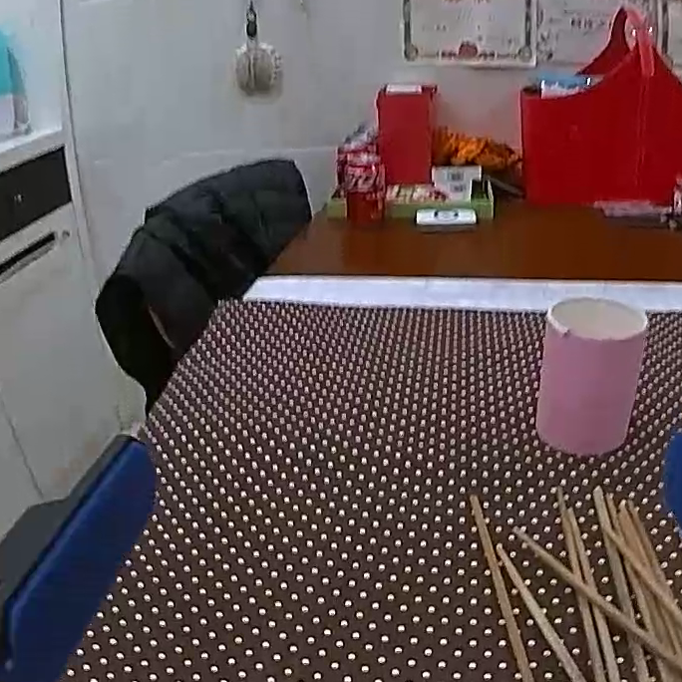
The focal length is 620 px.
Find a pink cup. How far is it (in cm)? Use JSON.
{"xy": [594, 341], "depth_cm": 42.9}
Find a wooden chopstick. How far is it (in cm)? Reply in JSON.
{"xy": [511, 628], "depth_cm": 31.3}
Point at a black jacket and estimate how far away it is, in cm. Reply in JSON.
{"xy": [201, 246], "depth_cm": 84.2}
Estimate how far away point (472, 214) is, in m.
1.01
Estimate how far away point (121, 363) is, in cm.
78.2
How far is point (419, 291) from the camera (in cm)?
75.6
